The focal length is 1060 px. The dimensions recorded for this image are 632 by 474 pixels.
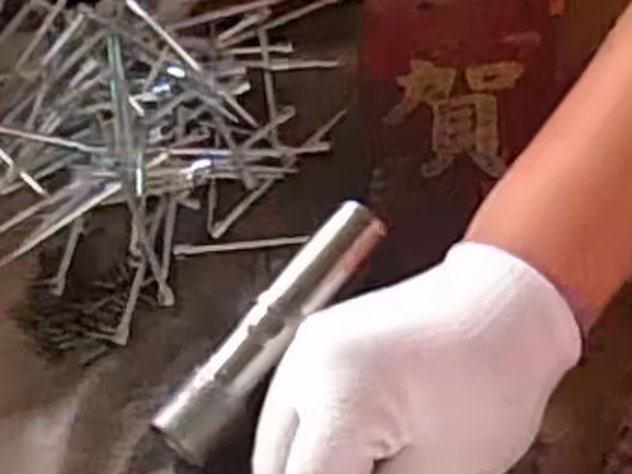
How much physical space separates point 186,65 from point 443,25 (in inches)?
5.05

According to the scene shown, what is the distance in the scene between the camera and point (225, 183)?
47.1cm

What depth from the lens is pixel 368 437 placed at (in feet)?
1.021

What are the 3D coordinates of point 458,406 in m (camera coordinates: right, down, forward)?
(0.043, 0.052, 0.320)

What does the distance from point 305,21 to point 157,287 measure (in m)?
0.161

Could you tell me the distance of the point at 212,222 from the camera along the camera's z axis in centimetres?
46.6

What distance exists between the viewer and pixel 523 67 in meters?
0.494

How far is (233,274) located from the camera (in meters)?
0.448

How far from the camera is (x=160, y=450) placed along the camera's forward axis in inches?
16.11

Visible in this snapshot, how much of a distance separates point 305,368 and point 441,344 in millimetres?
43

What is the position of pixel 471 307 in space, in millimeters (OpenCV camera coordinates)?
(48, 22, 332)

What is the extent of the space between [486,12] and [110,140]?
0.623ft

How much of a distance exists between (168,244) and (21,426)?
9.8 cm

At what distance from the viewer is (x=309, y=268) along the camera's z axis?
41.9 centimetres

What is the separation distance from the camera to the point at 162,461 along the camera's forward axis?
0.407m

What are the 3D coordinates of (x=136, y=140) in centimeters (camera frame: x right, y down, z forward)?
(-7.9, -4.2, 46.7)

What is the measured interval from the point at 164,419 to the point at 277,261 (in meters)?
0.091

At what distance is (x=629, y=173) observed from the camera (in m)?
0.370
